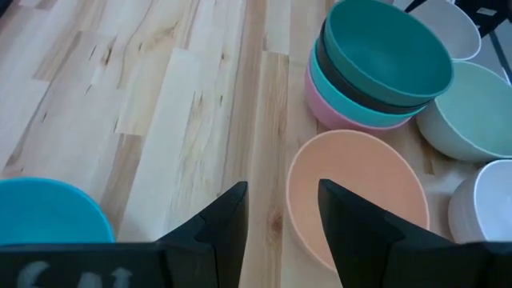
With respect to the gripper, is the dark green bowl @ (387, 52) located on the left or on the right?
Right.

how far do I still have to push forward to be even with the dark green bowl @ (387, 52)
0.275 meters.

How much should the hand move up or down, in its own frame, to line up with the dark green bowl @ (387, 52)?
0.056 meters up.

